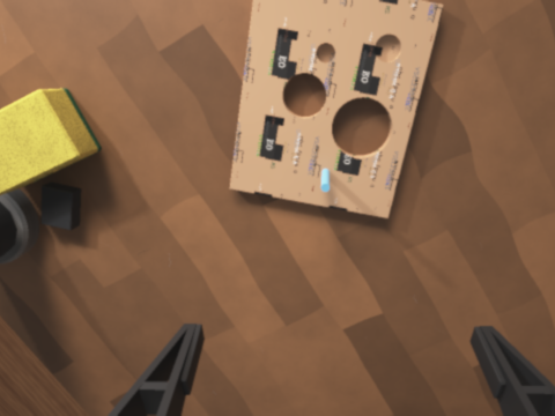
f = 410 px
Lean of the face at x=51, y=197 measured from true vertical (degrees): 90
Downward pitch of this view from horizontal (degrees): 71
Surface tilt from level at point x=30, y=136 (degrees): 0
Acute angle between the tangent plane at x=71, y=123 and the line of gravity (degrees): 0
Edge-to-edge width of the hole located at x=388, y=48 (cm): 2.2
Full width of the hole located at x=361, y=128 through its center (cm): 5.3
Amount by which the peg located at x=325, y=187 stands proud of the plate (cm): 5.4
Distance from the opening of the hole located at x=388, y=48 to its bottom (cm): 0.6
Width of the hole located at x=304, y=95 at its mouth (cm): 3.8
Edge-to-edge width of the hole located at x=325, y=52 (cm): 1.6
